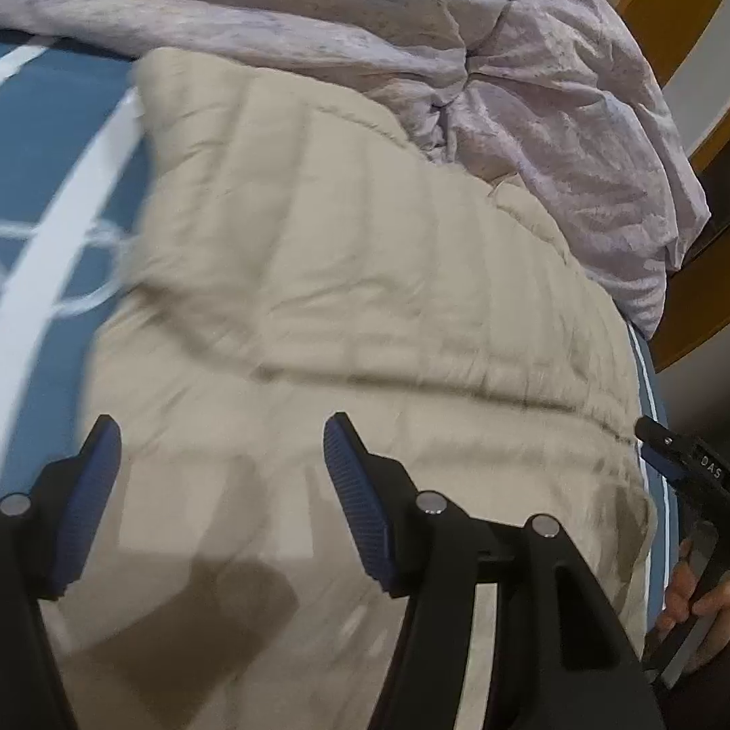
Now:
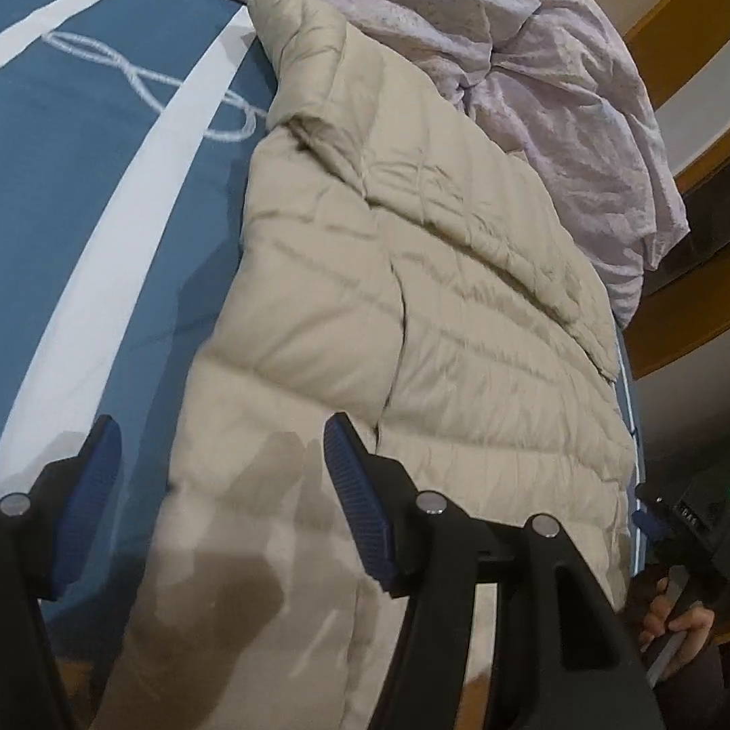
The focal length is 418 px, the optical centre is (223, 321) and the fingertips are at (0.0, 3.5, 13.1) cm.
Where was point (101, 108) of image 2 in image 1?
out of view
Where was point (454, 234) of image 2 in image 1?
[399, 377]
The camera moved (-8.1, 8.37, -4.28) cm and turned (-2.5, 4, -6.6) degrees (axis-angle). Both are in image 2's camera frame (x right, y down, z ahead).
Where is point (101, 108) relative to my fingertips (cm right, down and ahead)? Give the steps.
Match in image 1: out of view, so can't triangulate
Depth by eye ≈ 20.1 cm
Right of the camera ≈ -6.7 cm
Down from the camera ≈ -11.6 cm
Offset = (right, down, depth) − fingertips = (-6.7, -11.6, 20.1) − (0.0, 3.5, 13.1) = (-6.7, -15.1, 7.0) cm
If I closed now, would that point be between the fingertips? no
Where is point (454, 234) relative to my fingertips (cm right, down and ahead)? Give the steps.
Match in image 1: (399, 377)
Lens distortion: too large to triangulate
Depth by eye ≈ 23.8 cm
Right of the camera ≈ 15.0 cm
Down from the camera ≈ -5.6 cm
Offset = (right, down, depth) − fingertips = (15.0, -5.6, 23.8) − (0.0, 3.5, 13.1) = (15.0, -9.1, 10.7) cm
If I closed now, would that point be between the fingertips? no
